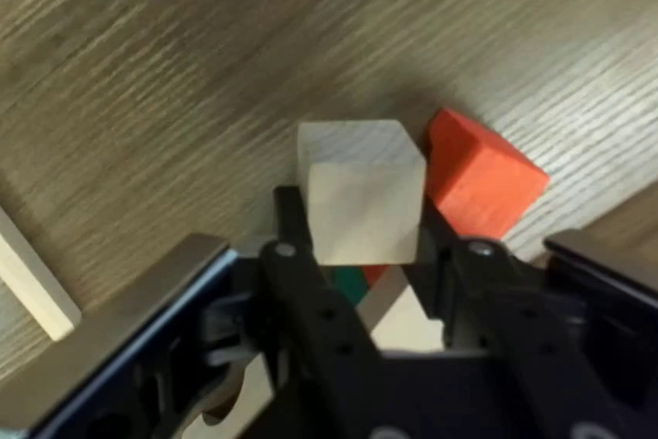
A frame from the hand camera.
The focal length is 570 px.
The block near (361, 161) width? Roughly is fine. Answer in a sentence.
For the block near (361, 161), the width is 3 centimeters.
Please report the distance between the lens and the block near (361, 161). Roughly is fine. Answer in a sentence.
The photo places the block near (361, 161) at a depth of 14 centimeters.
